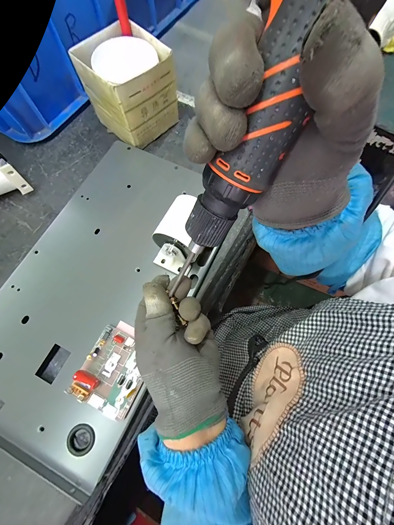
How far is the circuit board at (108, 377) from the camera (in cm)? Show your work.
Edge pixels: (132, 327), (89, 405)
Real size ≈ 10.5 cm
Size in pixels = √((132 - 89)² + (405 - 327)²) = 89 px
Focal length ≈ 230 px
Depth = focal length · real size / size in pixels = 230 · 10.5 / 89 = 27.1 cm
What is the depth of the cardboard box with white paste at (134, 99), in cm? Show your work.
Edge pixels: (105, 27), (159, 136)
Real size ≈ 19.9 cm
Size in pixels = √((159 - 105)² + (136 - 27)²) = 122 px
Depth = focal length · real size / size in pixels = 230 · 19.9 / 122 = 37.5 cm
